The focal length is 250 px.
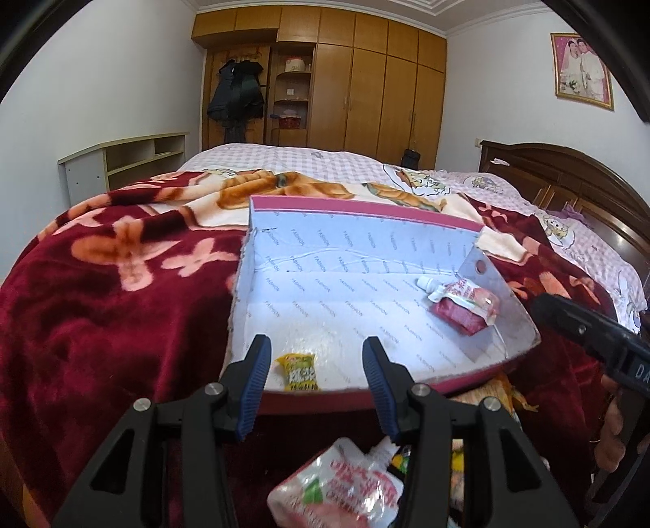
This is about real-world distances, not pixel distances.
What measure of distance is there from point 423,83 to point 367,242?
3156 millimetres

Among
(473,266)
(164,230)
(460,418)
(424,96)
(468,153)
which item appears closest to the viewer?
(460,418)

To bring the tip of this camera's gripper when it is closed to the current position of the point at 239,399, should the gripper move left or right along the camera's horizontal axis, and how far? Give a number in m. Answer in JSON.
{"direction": "left", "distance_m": 0.024}

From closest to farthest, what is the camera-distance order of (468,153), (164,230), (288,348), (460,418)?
(460,418)
(288,348)
(164,230)
(468,153)

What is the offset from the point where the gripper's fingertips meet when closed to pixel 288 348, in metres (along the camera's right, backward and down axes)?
(-0.021, -0.071, 0.024)

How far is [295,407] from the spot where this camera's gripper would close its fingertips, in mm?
51

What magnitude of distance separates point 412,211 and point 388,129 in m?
2.832

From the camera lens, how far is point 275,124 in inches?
105.75

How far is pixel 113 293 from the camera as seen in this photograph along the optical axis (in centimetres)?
21.1

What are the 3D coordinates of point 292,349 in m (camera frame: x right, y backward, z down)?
(-0.018, -0.201, 0.060)

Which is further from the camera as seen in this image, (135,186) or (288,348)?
(135,186)

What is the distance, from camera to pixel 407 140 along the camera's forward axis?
2.488 metres

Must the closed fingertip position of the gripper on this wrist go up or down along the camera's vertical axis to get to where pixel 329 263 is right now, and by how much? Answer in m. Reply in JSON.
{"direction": "up", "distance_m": 0.051}

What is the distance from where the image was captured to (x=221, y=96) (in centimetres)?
232.4

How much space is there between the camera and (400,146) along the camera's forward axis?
8.292 ft

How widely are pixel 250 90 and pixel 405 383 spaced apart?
3.284 m

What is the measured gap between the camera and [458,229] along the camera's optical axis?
0.255m

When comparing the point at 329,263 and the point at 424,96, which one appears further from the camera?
the point at 424,96

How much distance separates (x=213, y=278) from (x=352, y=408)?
17.9cm

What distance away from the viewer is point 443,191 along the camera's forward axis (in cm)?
80.8

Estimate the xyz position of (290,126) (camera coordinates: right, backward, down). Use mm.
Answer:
(-287, -2615, -1831)

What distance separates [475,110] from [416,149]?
94.1 centimetres

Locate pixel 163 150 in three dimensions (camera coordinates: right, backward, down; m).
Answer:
(-1.163, -1.472, -0.980)

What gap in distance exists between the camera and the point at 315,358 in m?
0.196

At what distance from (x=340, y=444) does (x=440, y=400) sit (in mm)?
112

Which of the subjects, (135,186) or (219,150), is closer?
(135,186)

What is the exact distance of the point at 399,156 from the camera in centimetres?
259.2
